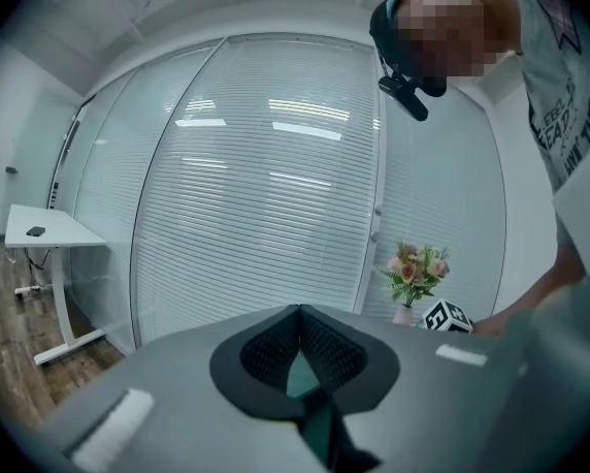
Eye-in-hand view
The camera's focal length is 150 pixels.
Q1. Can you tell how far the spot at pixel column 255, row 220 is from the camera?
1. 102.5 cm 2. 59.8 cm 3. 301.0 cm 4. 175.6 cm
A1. 2. 59.8 cm

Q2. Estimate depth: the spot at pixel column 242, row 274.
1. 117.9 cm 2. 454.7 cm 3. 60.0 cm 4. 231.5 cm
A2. 3. 60.0 cm

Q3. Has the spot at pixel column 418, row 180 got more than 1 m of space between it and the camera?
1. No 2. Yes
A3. 1. No

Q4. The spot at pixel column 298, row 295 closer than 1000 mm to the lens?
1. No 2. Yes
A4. 2. Yes

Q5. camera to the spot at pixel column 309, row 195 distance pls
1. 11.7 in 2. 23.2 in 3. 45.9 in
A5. 2. 23.2 in

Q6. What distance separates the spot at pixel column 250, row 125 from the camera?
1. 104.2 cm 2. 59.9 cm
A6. 2. 59.9 cm

